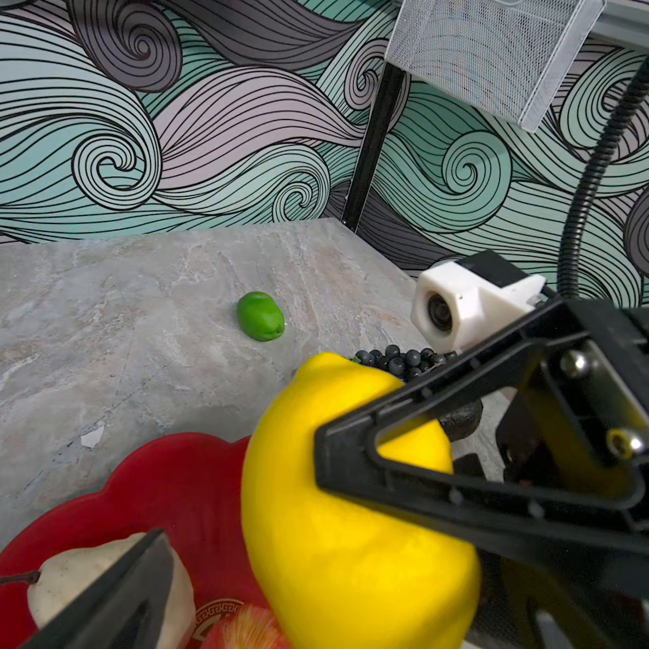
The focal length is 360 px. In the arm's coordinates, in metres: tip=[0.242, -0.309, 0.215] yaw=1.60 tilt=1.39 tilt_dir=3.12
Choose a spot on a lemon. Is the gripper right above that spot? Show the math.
Lemon: at (348, 522)
Going straight down, the gripper lands at: (334, 544)
Error right in the picture ≈ 0.000 m
Error up in the picture ≈ -0.002 m
Picture right, in the arm's axes = (cos(yaw), sin(yaw)) = (cos(1.60), sin(1.60)) = (-0.029, 1.000)
Picture up, in the arm's axes = (-sin(yaw), cos(yaw)) = (-1.000, -0.029)
Move = error right · picture right + error up · picture up = 0.000 · (-0.029, 1.000) + (-0.002) · (-1.000, -0.029) = (0.002, 0.000) m
Goal = tip + move = (0.242, -0.309) + (0.002, 0.000) = (0.244, -0.309) m
Length of the move = √(0.002² + 0.000²) = 0.002 m
Lined up (within 0.02 m)? 0.002 < 0.02, so yes
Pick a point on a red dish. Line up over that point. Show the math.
Red dish: at (173, 483)
Going straight down, the gripper lands at: (334, 544)
Error right in the picture ≈ -0.073 m
Error up in the picture ≈ 0.109 m
Picture right, in the arm's axes = (cos(yaw), sin(yaw)) = (cos(1.60), sin(1.60)) = (-0.029, 1.000)
Picture up, in the arm's axes = (-sin(yaw), cos(yaw)) = (-1.000, -0.029)
Move = error right · picture right + error up · picture up = -0.073 · (-0.029, 1.000) + 0.109 · (-1.000, -0.029) = (-0.107, -0.076) m
Goal = tip + move = (0.242, -0.309) + (-0.107, -0.076) = (0.135, -0.385) m
Length of the move = √((-0.107)² + (-0.076)²) = 0.131 m
Lined up already (within 0.02 m)? 0.131 ≥ 0.02, so no
